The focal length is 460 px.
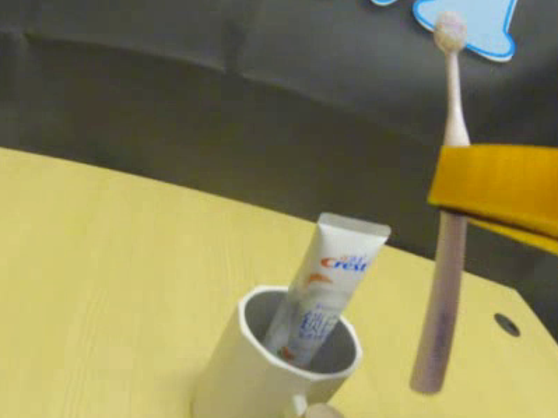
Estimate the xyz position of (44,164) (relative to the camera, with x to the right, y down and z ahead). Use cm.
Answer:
(-31.4, -8.3, 55.2)

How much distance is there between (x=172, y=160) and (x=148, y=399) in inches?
17.56

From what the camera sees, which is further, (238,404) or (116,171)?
(116,171)

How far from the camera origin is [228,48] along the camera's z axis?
59.1cm

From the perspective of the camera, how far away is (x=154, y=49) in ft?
1.893

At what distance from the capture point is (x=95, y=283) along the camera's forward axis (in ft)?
1.185

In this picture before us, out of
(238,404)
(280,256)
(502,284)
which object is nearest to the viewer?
(238,404)

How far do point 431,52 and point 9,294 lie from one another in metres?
0.644

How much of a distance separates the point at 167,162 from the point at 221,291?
0.966 ft

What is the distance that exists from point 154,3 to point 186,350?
0.517m

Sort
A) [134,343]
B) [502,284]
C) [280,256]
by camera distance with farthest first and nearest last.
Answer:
[502,284], [280,256], [134,343]

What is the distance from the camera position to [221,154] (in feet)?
2.136

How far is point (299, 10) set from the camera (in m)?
0.577

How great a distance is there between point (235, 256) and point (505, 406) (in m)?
0.390

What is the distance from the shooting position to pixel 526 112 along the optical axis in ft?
2.200

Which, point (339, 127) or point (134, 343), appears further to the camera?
point (339, 127)

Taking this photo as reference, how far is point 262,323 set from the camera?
0.894 feet

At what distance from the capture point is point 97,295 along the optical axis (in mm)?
347

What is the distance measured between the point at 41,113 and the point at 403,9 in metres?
0.553

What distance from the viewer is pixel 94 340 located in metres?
0.297

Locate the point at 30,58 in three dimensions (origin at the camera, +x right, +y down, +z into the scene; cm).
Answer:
(-34.4, -27.2, 55.1)

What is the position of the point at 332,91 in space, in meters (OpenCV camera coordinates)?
(0.080, -0.196, 0.631)

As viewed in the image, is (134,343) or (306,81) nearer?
(134,343)
